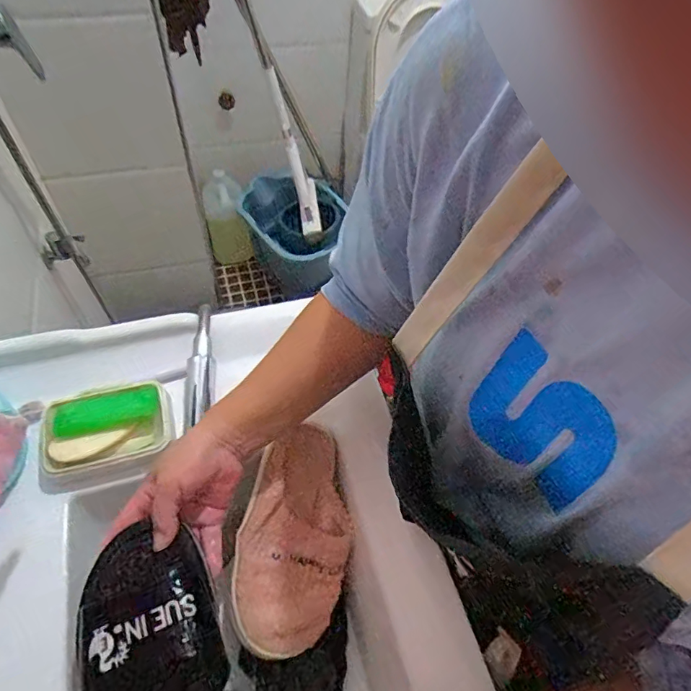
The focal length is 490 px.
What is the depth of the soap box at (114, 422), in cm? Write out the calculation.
Endpoints: (40, 442), (171, 413)
Actual size ≈ 14.1 cm
Size in pixels = sqrt((171 - 40)^2 + (442 - 413)^2) = 134 px
Depth = focal length * actual size / size in pixels = 490 * 14.1 / 134 = 51.6 cm
